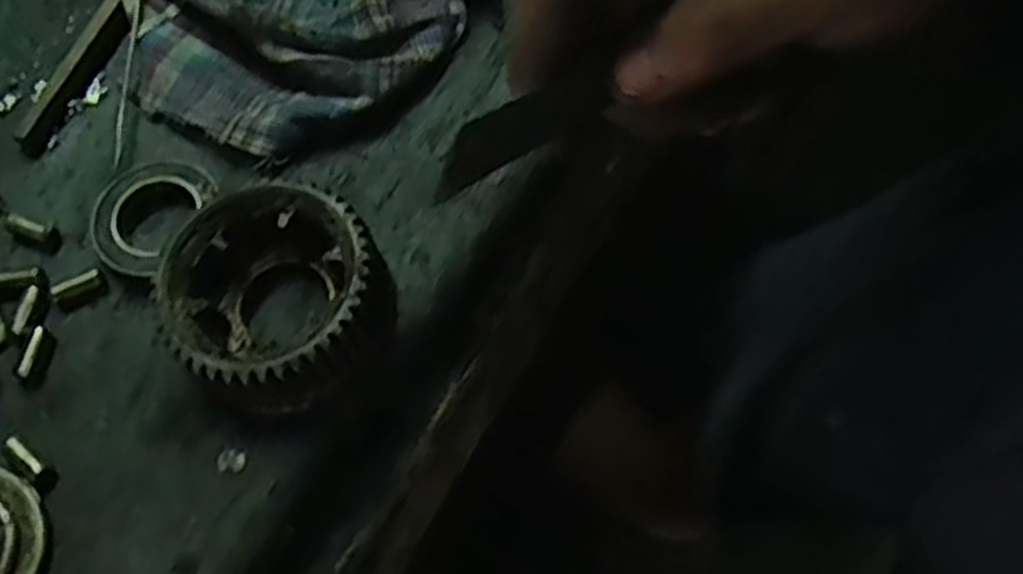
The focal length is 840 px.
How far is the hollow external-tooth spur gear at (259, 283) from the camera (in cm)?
24.4
